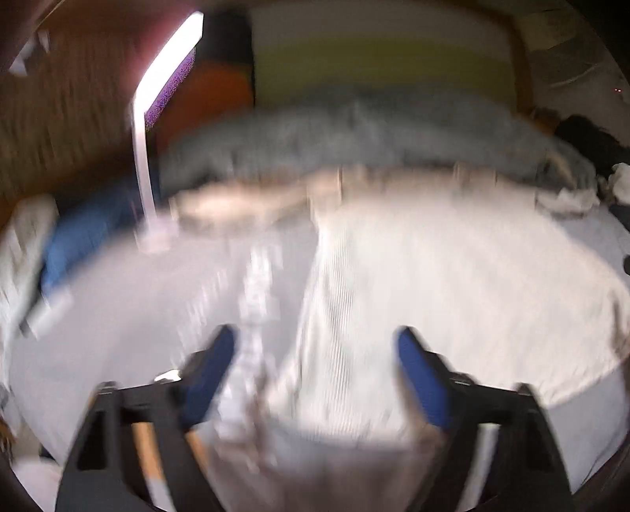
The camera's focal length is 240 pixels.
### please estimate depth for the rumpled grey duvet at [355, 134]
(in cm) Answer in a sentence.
The rumpled grey duvet at [355, 134] lies at roughly 57.3 centimeters from the camera.

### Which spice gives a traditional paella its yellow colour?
Saffron

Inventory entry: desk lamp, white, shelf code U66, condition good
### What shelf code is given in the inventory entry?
U66

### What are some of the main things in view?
Bed, lamp, cream cloth, grey bedding, gripper jaws

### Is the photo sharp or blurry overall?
Blurry

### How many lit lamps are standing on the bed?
There is one lit lamp on the bed.

